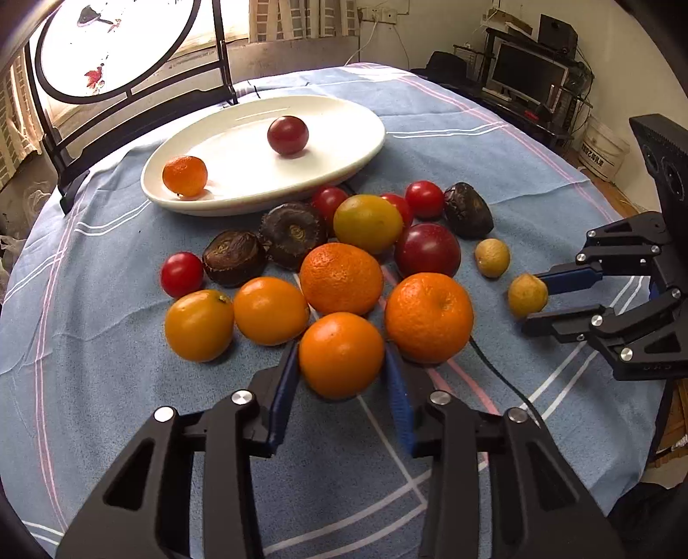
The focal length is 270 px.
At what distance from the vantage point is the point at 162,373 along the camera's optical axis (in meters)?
0.121

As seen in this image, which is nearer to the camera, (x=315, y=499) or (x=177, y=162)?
(x=315, y=499)

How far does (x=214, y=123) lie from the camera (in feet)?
0.902

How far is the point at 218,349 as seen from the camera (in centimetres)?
11.5

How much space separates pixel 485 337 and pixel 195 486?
176 mm

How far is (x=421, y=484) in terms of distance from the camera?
0.090 m

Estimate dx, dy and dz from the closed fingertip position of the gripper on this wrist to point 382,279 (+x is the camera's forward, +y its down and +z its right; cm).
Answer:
(0.3, -3.7, 2.2)

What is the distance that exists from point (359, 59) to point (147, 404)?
133.7 centimetres

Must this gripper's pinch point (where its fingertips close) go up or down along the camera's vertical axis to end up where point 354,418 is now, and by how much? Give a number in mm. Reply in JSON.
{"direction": "down", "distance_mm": 29}

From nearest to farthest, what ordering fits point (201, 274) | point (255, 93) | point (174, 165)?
point (201, 274)
point (174, 165)
point (255, 93)

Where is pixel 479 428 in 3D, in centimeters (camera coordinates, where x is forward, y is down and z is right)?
(6.5, 4.5, 4.3)

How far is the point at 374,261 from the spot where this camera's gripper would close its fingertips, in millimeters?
49

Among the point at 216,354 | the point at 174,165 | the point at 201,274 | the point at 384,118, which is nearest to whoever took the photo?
the point at 216,354

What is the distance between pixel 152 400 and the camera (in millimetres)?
110

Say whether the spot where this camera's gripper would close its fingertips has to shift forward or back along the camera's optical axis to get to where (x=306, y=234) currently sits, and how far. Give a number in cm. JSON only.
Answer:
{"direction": "forward", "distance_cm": 2.8}

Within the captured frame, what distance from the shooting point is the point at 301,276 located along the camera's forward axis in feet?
0.439

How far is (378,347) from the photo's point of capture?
108 mm

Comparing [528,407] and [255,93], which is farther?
[255,93]

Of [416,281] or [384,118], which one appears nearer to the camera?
[416,281]

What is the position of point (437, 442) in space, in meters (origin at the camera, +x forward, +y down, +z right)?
(0.063, 0.047, 0.028)

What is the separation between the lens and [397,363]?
9.9cm

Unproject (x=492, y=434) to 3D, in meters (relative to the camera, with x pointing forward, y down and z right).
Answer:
(0.062, 0.047, 0.047)

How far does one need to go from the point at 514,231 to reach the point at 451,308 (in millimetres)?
137

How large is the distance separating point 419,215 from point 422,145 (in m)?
0.141

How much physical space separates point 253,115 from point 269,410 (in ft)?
1.173

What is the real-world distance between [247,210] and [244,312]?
8.6cm

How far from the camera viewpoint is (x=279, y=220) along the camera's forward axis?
0.156m
